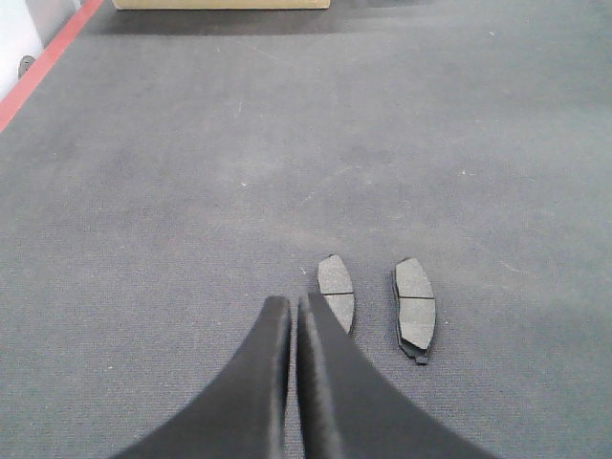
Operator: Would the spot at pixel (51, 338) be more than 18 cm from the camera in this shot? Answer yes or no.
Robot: yes
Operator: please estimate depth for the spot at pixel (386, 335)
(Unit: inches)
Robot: roughly 16.9 in
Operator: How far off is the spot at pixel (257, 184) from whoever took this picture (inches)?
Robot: roughly 23.0 in
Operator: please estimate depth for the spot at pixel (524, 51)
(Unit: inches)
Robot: roughly 32.0 in
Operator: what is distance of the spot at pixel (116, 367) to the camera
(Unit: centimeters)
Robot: roughly 41.3 cm
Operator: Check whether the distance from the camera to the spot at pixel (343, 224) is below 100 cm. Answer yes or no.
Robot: yes
